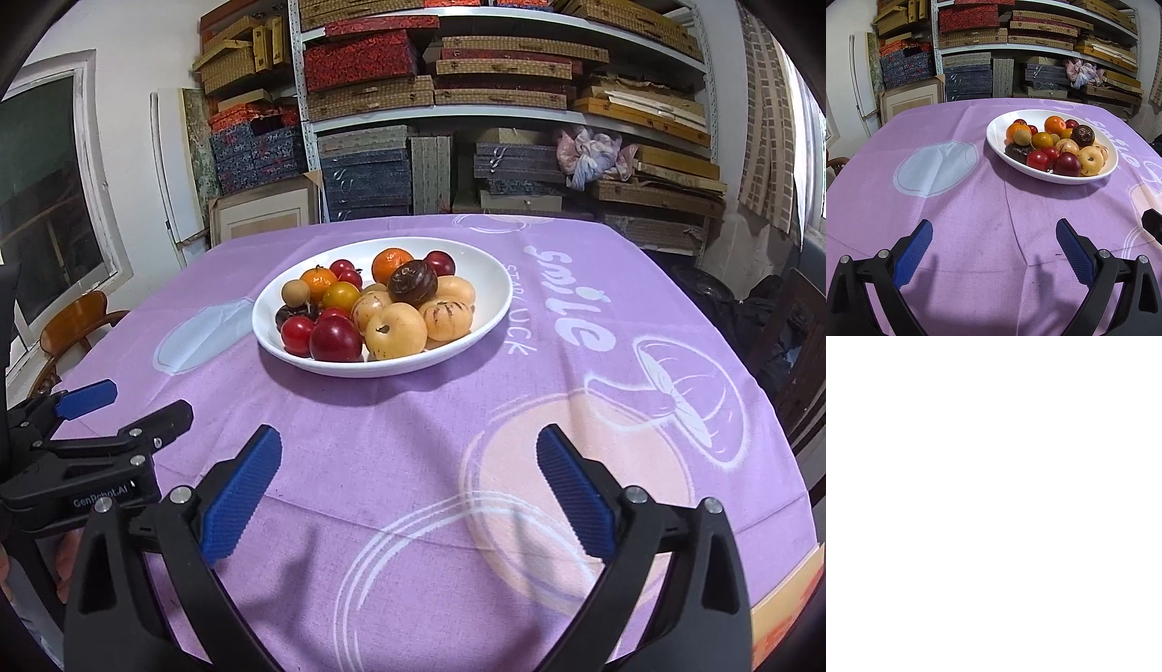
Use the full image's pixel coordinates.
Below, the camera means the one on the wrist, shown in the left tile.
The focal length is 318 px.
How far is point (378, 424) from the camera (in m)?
0.21
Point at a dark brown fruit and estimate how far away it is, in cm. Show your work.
Location: (413, 283)
Opposite edges: (391, 299), (434, 269)
Size in pixels = sqrt((434 - 391)^2 + (299 - 269)^2) = 52 px
Real size: about 4.4 cm
Depth = focal length * real size / size in pixels = 318 * 4.4 / 52 = 26.9 cm
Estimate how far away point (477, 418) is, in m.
0.21
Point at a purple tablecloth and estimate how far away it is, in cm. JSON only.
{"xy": [413, 413], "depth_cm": 20.9}
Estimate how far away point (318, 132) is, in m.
1.14
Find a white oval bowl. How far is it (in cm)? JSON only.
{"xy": [480, 267], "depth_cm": 33.4}
